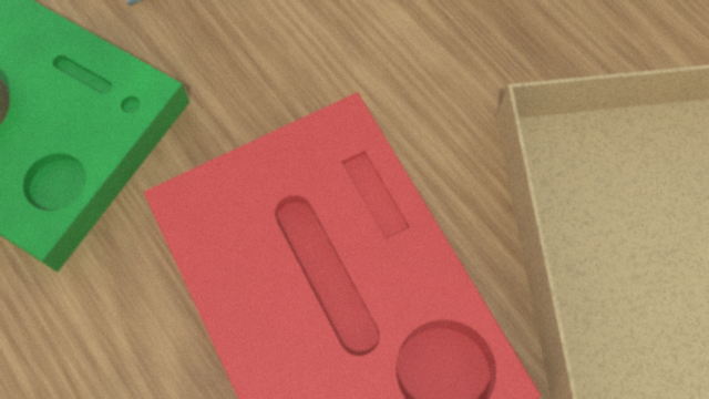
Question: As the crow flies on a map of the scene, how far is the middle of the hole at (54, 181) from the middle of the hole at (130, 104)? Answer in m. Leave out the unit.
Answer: 0.050

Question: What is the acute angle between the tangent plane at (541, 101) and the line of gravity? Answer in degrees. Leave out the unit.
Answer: 0

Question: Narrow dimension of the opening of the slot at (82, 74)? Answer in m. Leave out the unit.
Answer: 0.008

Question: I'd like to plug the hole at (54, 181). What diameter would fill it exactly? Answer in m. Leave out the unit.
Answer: 0.029

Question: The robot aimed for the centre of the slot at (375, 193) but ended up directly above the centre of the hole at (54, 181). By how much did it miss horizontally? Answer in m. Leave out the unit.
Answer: 0.147

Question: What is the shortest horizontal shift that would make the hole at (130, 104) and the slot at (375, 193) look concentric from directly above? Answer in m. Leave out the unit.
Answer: 0.126

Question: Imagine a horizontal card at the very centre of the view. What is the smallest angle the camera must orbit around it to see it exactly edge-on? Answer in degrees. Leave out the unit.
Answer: 68

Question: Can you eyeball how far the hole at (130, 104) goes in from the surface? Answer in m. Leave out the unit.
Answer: 0.004

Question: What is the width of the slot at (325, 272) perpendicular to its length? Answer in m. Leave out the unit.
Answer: 0.017

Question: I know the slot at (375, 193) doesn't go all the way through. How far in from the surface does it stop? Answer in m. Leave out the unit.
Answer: 0.004

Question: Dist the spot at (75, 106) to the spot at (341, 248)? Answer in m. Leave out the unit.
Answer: 0.146

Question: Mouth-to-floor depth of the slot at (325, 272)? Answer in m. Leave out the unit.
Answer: 0.009

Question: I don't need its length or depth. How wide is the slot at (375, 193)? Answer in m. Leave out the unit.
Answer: 0.012

